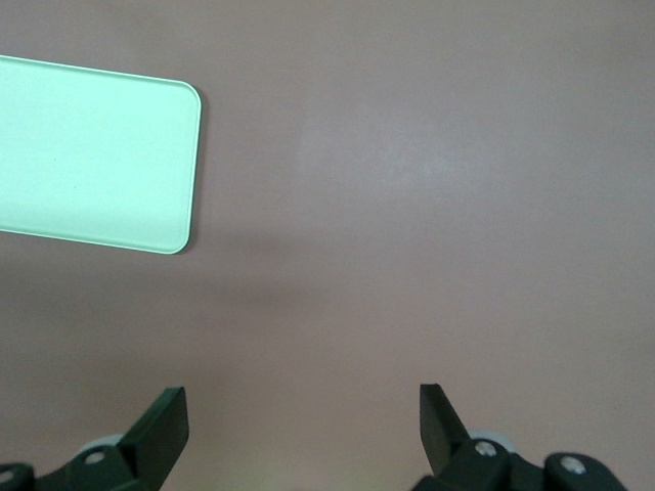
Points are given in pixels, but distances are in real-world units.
<question>Judging from the image, how far is the spot at (615, 253) from the spot at (424, 216)?</question>
<answer>My estimate is 31.2 centimeters.</answer>
<question>Kindly provide the distance between the spot at (40, 255) and the spot at (84, 112).</question>
<answer>About 24.4 centimeters, straight-line.</answer>
<question>what is distance of the spot at (40, 255) to the camera</question>
<answer>64.3 centimeters from the camera.</answer>
<question>The spot at (221, 214) — depth?</question>
<answer>Looks like 62.8 centimeters.</answer>
<question>The spot at (149, 34) from the spot at (353, 322), distance?</question>
<answer>The distance is about 54.5 centimeters.</answer>
<question>For this image, is the spot at (615, 253) less than 30 centimeters away from the camera? (yes/no)</question>
<answer>No.</answer>
<question>How far off is the spot at (424, 216) from whoever took this picture?</question>
<answer>Depth: 62.2 centimeters.</answer>
